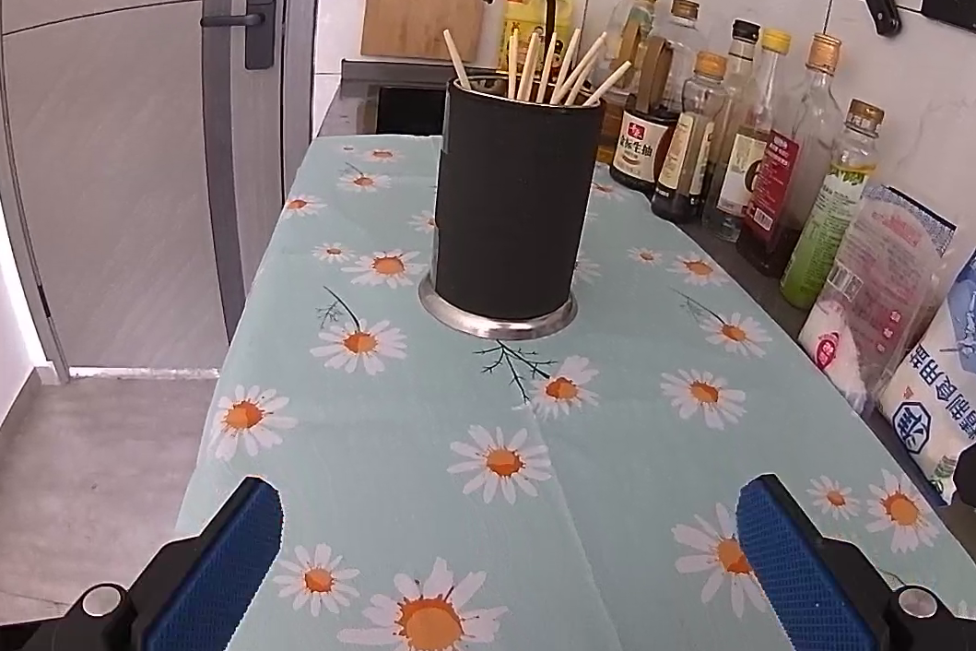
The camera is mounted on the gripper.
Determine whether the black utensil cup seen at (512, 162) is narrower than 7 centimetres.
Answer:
No.
